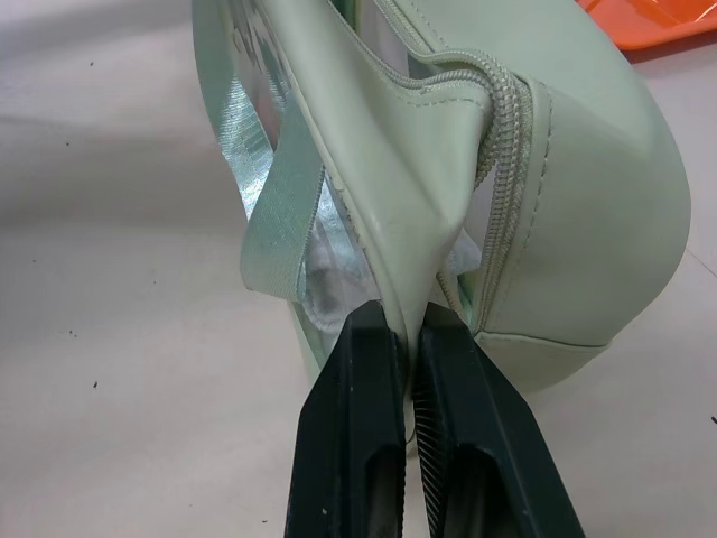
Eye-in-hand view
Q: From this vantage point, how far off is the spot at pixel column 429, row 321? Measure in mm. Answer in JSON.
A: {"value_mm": 79}
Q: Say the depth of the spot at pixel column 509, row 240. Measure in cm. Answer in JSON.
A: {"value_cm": 9.2}
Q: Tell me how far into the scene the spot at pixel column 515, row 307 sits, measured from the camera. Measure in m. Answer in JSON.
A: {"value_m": 0.104}
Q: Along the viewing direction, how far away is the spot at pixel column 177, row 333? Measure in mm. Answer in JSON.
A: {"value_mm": 215}
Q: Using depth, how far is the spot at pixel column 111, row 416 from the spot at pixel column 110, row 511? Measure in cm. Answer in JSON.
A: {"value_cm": 3.9}
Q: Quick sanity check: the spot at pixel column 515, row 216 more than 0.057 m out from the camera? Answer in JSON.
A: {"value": true}
